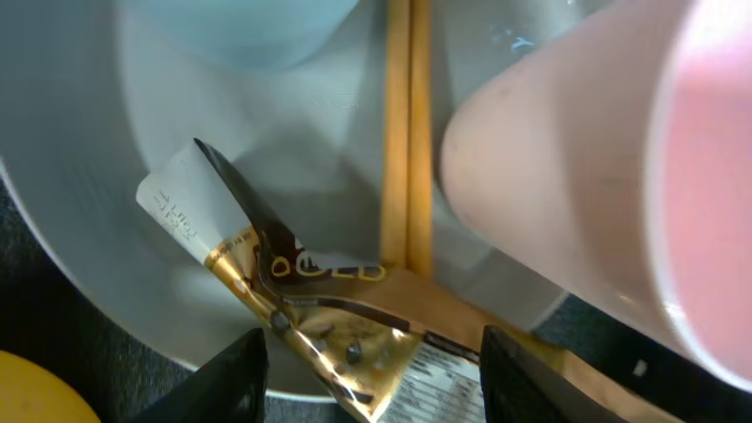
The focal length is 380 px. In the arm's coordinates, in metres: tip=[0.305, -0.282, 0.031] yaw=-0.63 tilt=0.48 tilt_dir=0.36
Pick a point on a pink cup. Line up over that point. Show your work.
Pink cup: at (596, 154)
Going straight down, the gripper lands at: (373, 347)
Offset right in the image: about 0.021 m
Offset up in the image: about 0.045 m
Image right, in the arm's axes = (cos(yaw), sin(yaw)) = (cos(-0.63), sin(-0.63)) = (0.808, -0.589)
Image up, in the arm's axes = (-sin(yaw), cos(yaw)) = (0.589, 0.808)
Move = offset right * image right + offset up * image up = 0.021 * (0.808, -0.589) + 0.045 * (0.589, 0.808) = (0.043, 0.024) m
Goal = tip + move = (0.305, -0.282) + (0.043, 0.024) = (0.348, -0.258) m
Length of the move = sqrt(0.043^2 + 0.024^2) = 0.049 m
Lined up to begin with (within 0.02 m)? 0.049 >= 0.02, so no
